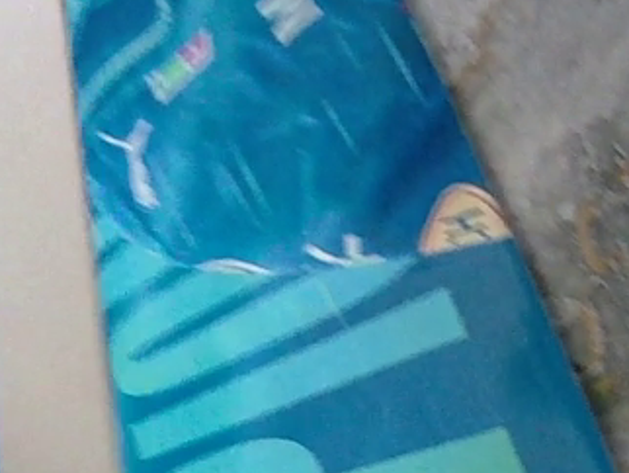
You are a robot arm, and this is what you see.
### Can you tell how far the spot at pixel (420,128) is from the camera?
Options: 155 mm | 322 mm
155 mm

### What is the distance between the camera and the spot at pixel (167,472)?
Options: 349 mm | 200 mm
200 mm

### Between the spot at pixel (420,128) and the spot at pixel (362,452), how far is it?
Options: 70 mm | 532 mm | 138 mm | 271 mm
70 mm

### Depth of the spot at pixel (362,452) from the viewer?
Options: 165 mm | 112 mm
165 mm

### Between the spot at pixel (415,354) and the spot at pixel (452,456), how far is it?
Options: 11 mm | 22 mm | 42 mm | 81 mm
22 mm

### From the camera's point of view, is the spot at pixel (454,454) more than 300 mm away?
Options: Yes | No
No

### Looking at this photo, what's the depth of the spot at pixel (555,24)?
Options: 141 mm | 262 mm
141 mm

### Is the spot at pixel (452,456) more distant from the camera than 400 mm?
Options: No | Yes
No

